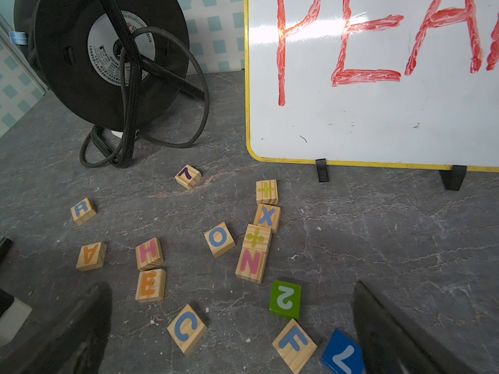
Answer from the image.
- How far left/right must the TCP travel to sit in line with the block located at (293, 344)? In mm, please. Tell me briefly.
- Approximately 56 millimeters right.
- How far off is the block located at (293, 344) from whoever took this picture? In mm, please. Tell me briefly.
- Around 231 millimeters.
